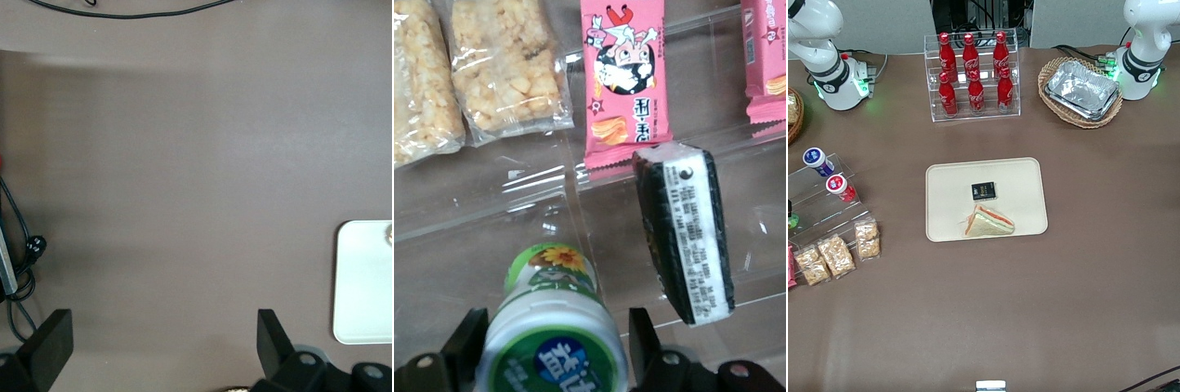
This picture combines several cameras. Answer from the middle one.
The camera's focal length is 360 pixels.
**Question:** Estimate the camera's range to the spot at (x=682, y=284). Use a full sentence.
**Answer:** From where the picture was taken, the spot at (x=682, y=284) is about 15.4 cm away.

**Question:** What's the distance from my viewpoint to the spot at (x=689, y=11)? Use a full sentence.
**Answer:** The spot at (x=689, y=11) lies at roughly 26.3 cm from the camera.

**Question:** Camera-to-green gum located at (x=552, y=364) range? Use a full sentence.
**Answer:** From where the picture was taken, the green gum located at (x=552, y=364) is about 12.0 cm away.

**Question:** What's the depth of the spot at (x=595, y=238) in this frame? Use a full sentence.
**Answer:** From the viewpoint of this photo, the spot at (x=595, y=238) is 28.9 cm away.

